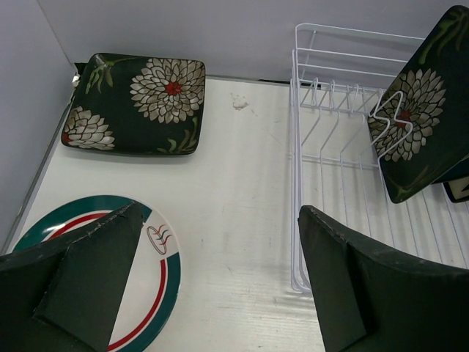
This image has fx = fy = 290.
What's the approach-axis offset to the rack @ column 335, row 172 from the fingertips? Measure in cm. No need to be exact. Format: JSON
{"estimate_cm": 20}
distance gripper fingertips→the dark square floral plate @ column 423, row 142? Measure in cm. No need to be exact. Format: JSON
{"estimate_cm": 33}
Left or right: which way must the jaws travel to line up with the rack @ column 335, row 172? Format: JSON
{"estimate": "right"}
